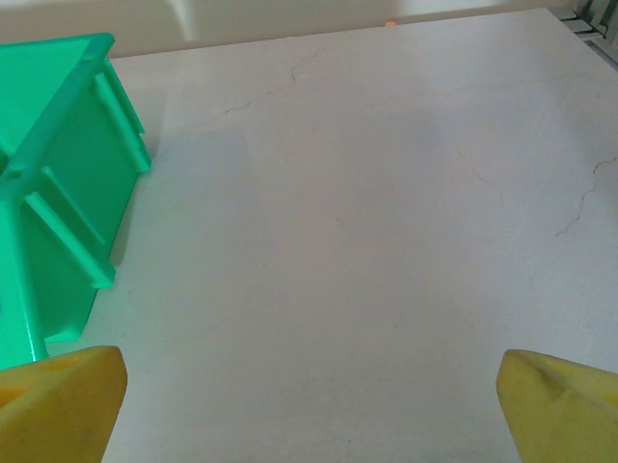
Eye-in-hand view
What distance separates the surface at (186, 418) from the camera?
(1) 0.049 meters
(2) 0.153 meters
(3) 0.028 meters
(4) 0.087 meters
(2) 0.153 meters
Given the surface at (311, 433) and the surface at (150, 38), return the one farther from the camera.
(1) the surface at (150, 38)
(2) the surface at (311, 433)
(1) the surface at (150, 38)
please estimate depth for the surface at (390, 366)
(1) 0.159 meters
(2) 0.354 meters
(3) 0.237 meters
(1) 0.159 meters
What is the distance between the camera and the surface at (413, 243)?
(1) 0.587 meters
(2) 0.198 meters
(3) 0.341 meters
(2) 0.198 meters
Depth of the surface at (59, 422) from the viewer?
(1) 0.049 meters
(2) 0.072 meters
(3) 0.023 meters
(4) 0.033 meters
(2) 0.072 meters
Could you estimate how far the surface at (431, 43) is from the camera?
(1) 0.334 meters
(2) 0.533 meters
(1) 0.334 meters
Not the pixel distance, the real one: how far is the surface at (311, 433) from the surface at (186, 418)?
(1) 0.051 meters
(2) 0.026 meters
(1) 0.051 meters
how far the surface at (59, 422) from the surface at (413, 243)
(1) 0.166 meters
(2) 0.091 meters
(1) 0.166 meters
